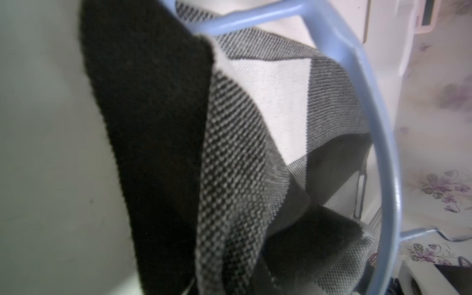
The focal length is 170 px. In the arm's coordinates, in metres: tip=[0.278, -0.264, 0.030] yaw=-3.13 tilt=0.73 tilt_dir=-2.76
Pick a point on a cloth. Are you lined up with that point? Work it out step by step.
Cloth: pixel (251, 80)
Spot straight below the gripper: (214, 221)
Offset right in the image ≈ 0.019 m
Offset up in the image ≈ 0.083 m
Image right, in the arm's axes = (cos(yaw), sin(yaw)) = (cos(-3.13), sin(-3.13)) = (-1.000, -0.012)
Image up, in the arm's axes = (-sin(yaw), cos(yaw)) = (0.012, -1.000)
Move = offset right × image right + offset up × image up = 0.019 × (-1.000, -0.012) + 0.083 × (0.012, -1.000) = (-0.018, -0.083) m
Goal = tip + move = (0.278, -0.264) + (-0.018, -0.083) = (0.260, -0.347) m
Length of the move = √((-0.018)² + (-0.083)²) = 0.085 m
Lined up (within 0.02 m)? 0.085 ≥ 0.02, so no
